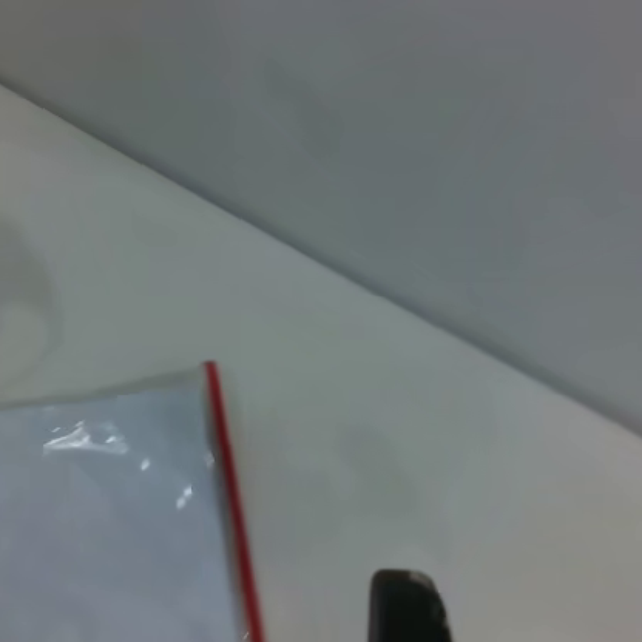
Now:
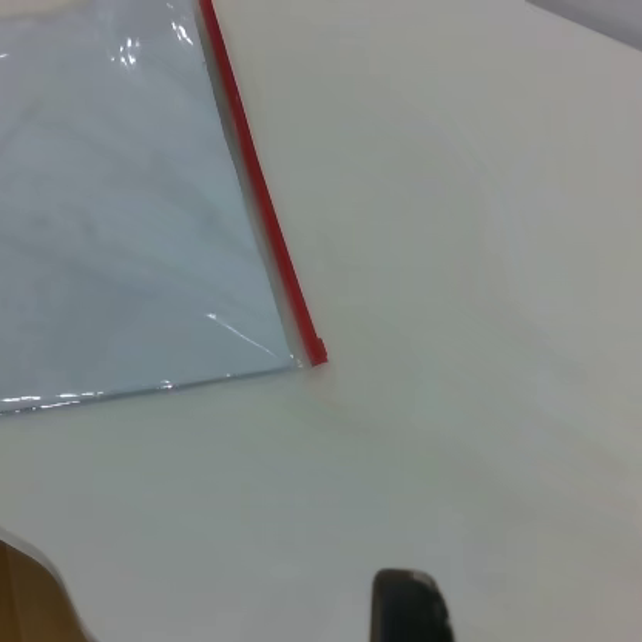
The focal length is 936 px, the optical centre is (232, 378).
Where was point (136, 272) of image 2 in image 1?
out of view
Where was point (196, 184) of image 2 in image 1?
[188, 586]
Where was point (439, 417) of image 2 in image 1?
out of view
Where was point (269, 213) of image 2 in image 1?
[252, 622]
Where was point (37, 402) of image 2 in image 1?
out of view
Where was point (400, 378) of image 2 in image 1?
out of view
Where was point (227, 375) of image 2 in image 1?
out of view
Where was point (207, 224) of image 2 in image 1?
[193, 632]
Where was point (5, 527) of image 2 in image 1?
out of view
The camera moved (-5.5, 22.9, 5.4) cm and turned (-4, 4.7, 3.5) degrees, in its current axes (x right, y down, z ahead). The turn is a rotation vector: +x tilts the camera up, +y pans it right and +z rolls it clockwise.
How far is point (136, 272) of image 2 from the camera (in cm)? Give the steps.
Same point in image 1: out of view, so can't triangulate
Estimated depth: about 56.8 cm
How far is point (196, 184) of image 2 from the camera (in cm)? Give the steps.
Same point in image 1: (188, 586)
Lens distortion: small
Corrected for the turn = (188, 586) rotated by (4, -4.7, -3.5) degrees = (122, 524)
Disparity in y = 524 - 184 = 340 px
Pixels from centre = 524 - 378 = 146 px
Depth = (focal length * move down - pixels from centre * move ahead) / disparity = (936 * 22.9 - 146 * 5.4) / 340 = (21434.4 - 788.4) / 340 = 20646 / 340 = 60.7 cm
